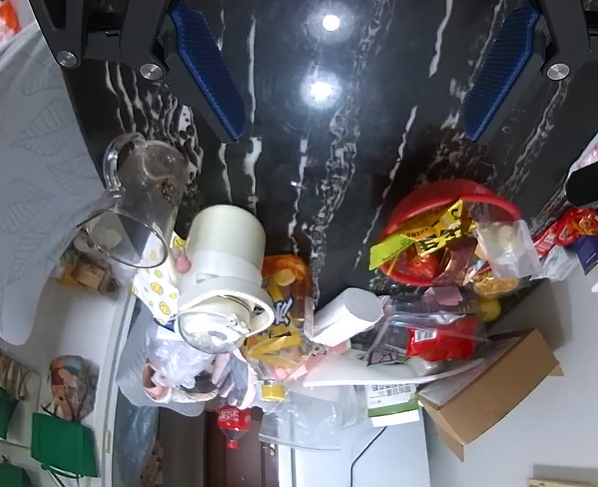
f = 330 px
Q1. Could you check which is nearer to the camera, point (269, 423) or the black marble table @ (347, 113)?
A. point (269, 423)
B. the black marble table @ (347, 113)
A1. B

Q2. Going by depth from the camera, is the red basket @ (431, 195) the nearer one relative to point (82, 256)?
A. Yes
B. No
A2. A

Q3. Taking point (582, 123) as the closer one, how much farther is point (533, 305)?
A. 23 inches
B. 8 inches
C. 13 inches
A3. C

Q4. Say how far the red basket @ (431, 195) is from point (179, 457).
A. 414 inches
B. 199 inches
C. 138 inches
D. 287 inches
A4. C

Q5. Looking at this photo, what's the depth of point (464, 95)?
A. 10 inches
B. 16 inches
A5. A

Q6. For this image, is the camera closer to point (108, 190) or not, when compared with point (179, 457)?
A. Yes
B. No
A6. A

